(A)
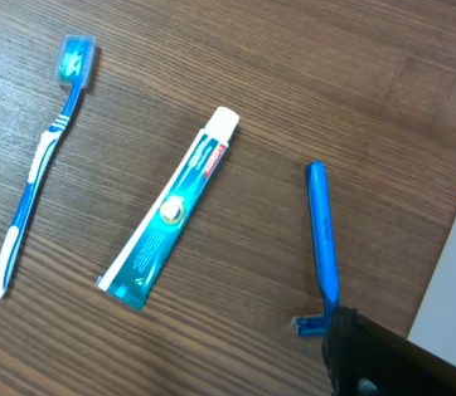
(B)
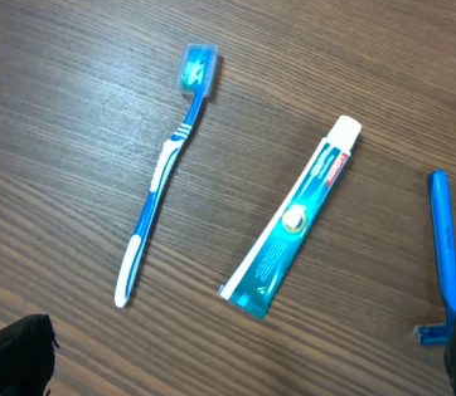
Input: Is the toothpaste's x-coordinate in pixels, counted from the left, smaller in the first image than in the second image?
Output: yes
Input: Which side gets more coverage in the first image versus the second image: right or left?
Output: right
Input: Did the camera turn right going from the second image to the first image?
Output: yes
